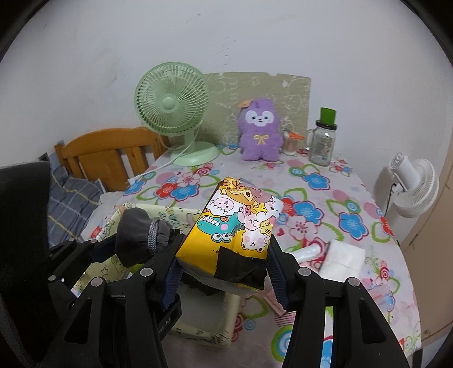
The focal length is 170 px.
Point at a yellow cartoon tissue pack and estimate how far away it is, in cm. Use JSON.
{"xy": [224, 250], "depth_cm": 9.2}
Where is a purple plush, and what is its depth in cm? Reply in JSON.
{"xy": [258, 120], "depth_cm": 52.0}
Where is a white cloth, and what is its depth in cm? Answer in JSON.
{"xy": [343, 261], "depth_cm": 22.0}
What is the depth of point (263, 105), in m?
0.54
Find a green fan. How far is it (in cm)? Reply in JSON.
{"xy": [172, 95], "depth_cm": 38.3}
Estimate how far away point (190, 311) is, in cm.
20.2
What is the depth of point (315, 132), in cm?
48.4
